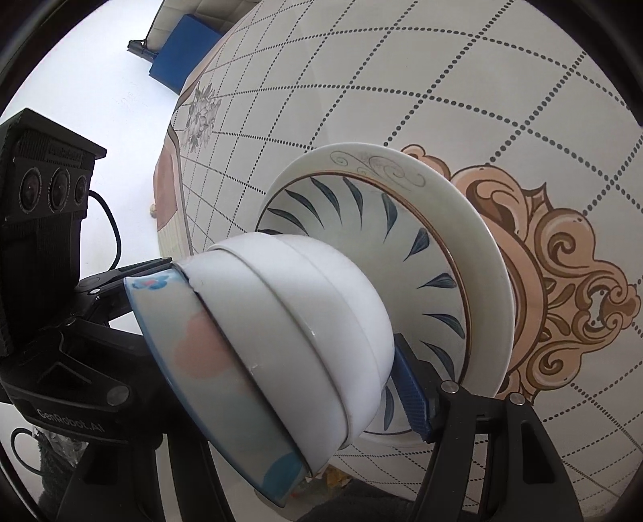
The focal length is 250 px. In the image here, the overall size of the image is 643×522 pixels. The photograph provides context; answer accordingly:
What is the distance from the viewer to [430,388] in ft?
0.25

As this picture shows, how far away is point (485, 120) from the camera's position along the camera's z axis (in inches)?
3.75

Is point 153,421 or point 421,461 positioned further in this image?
point 421,461

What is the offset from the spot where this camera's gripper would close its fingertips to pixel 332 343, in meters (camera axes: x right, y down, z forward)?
(0.003, -0.016, -0.059)

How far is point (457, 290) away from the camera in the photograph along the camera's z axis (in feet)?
0.30

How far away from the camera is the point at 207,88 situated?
29.8 cm

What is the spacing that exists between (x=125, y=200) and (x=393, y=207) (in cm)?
87.0

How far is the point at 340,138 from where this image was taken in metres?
0.17

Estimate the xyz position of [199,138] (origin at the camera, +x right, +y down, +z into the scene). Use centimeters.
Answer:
(-20.5, -22.9, 34.3)

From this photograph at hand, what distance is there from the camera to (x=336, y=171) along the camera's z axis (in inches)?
4.73

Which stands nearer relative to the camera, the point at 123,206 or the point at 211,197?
the point at 211,197

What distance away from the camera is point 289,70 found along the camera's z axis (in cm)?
17.9

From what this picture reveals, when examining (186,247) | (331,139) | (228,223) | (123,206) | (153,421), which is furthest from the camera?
(123,206)

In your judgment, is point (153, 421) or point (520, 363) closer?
point (153, 421)

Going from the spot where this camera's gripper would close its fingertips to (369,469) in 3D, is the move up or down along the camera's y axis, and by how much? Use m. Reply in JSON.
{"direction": "down", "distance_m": 0.217}

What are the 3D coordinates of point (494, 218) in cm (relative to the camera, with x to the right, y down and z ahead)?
(9.7, -3.0, 11.0)

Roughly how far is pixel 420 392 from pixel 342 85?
7.93 inches

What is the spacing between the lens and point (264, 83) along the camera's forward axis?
20.7 cm

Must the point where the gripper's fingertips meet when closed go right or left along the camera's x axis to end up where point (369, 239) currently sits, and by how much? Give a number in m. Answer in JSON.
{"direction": "right", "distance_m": 0.028}

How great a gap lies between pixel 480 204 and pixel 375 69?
4.65 inches

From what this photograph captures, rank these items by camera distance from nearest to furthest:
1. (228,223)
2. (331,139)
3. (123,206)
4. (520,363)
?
(520,363) < (331,139) < (228,223) < (123,206)

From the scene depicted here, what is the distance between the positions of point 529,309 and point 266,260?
0.14 m

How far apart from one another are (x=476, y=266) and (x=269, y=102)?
24.1cm

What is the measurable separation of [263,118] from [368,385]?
258 millimetres

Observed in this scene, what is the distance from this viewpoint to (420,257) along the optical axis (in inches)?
4.58

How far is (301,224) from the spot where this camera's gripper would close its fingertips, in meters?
0.09

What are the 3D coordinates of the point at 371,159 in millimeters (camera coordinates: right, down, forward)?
(25, -53, 106)
